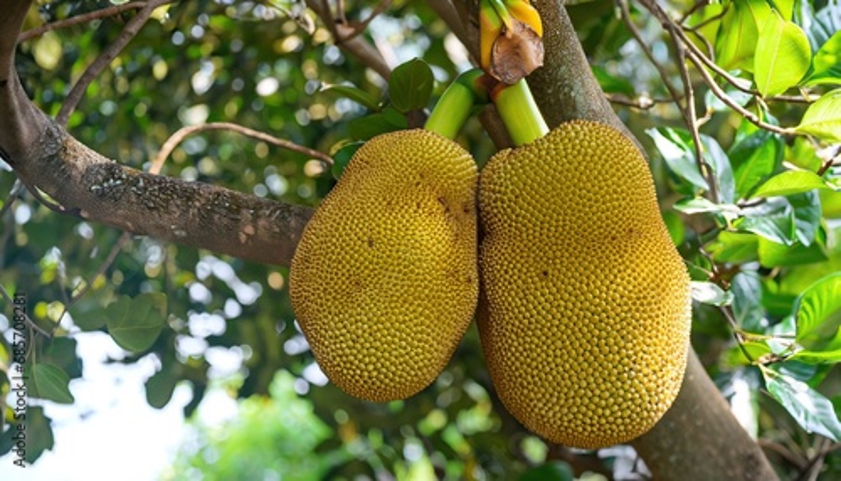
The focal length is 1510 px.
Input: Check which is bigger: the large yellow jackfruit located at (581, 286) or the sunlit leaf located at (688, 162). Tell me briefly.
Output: Larger one: the large yellow jackfruit.
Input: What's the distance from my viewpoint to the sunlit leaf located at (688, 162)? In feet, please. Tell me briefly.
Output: 7.0ft.
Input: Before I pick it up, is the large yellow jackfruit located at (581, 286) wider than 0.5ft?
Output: Yep.
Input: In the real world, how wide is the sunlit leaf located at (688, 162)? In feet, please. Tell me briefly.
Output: Something like 0.2ft.
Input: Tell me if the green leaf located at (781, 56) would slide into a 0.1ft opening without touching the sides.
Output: Nope.
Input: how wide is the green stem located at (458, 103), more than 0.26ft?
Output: Nope.
